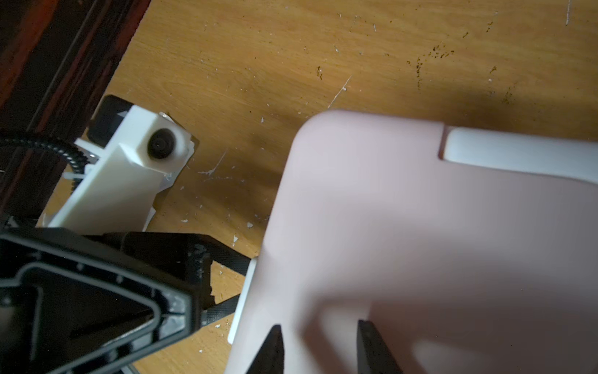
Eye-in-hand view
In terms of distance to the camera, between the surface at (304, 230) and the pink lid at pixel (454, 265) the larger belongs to the surface at (304, 230).
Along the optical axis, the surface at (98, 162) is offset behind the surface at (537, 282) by 58 millimetres.
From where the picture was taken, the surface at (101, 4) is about 521 millimetres away.
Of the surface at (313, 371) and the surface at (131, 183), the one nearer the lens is the surface at (313, 371).
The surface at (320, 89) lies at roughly 310 millimetres from the camera.
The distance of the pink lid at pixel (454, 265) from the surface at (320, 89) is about 266 millimetres.
